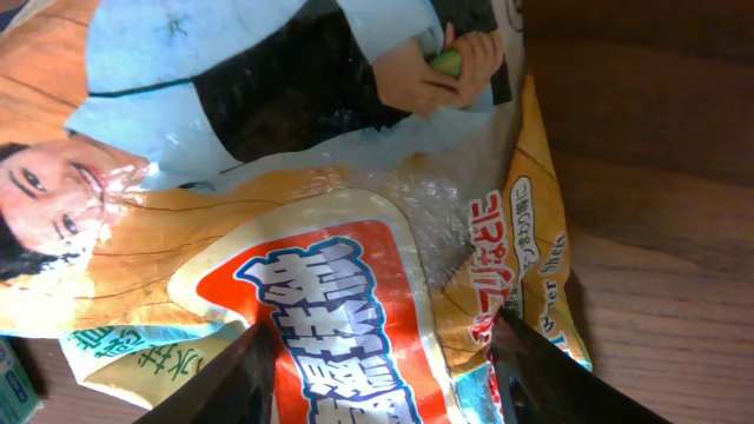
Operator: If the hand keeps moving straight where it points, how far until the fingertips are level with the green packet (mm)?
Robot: roughly 26mm
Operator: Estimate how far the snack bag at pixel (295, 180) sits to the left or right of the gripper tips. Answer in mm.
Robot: left: 13mm
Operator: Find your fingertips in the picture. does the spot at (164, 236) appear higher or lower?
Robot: higher
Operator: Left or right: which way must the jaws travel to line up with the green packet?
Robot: left
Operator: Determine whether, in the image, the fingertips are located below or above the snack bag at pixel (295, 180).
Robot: below
